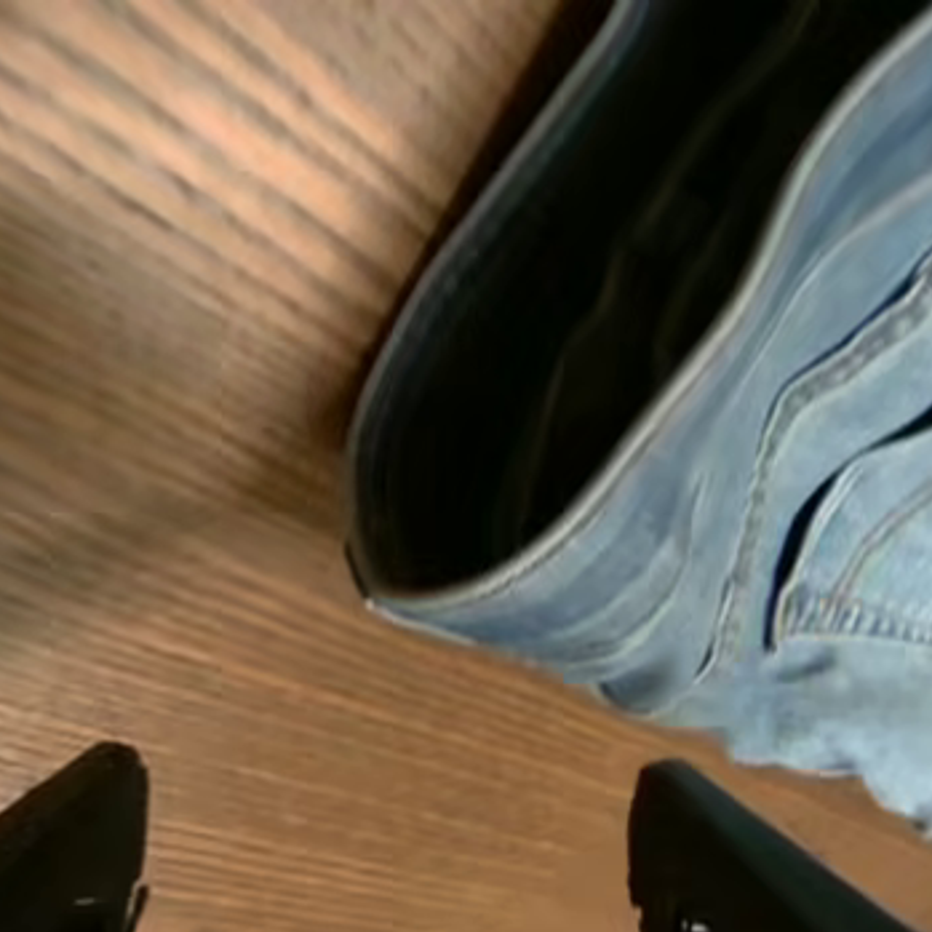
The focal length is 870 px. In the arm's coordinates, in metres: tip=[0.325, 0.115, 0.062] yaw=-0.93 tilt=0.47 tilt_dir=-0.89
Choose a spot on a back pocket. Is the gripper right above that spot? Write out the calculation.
Back pocket: at (911, 530)
Going straight down, the gripper lands at: (205, 514)
Error right in the image ~ 0.189 m
Error up in the image ~ -0.038 m
Image right, in the arm's axes = (cos(yaw), sin(yaw)) = (cos(-0.93), sin(-0.93)) = (0.598, -0.802)
Image up, in the arm's axes = (-sin(yaw), cos(yaw)) = (0.802, 0.598)
Move = error right * image right + error up * image up = 0.189 * (0.598, -0.802) + (-0.038) * (0.802, 0.598) = (0.083, -0.174) m
Goal = tip + move = (0.325, 0.115) + (0.083, -0.174) = (0.408, -0.059) m
Length of the move = sqrt(0.083**2 + (-0.174)**2) = 0.193 m
Lined up (within 0.02 m)? 0.193 >= 0.02, so no
